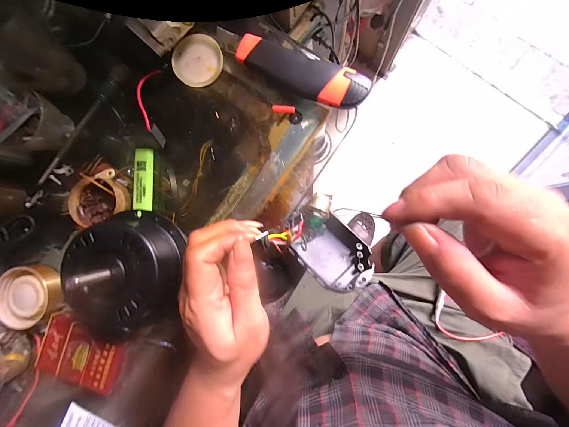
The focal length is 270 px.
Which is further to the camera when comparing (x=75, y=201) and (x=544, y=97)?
(x=544, y=97)

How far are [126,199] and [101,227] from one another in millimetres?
75

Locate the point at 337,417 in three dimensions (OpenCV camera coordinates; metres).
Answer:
(0.050, 0.190, 0.250)

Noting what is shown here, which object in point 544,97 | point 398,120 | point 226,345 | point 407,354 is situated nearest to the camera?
point 226,345

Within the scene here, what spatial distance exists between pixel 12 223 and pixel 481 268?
0.438m

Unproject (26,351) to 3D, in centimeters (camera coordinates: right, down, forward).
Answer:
(-29.0, 15.5, 30.0)

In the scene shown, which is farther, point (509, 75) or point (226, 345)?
point (509, 75)

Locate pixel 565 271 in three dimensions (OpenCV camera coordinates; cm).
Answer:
(13.3, 2.8, 12.7)

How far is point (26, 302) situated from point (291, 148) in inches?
12.94

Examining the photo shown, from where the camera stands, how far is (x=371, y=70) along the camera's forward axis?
111.6cm

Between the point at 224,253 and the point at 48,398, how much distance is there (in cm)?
38.8

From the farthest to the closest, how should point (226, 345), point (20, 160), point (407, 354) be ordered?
point (407, 354) > point (20, 160) > point (226, 345)

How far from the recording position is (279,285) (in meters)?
0.388

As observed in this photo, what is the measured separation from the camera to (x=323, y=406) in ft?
0.882

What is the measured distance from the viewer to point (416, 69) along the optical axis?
3.623 feet

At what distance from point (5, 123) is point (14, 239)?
0.128 metres

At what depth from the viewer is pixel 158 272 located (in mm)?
219

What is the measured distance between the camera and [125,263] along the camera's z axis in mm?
220

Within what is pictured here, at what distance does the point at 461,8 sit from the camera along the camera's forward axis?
50.35 inches

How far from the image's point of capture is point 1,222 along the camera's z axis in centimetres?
29.2

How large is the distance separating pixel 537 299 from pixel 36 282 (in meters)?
0.419

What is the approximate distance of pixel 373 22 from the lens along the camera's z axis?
91.7cm

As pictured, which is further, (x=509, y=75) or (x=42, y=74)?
(x=509, y=75)
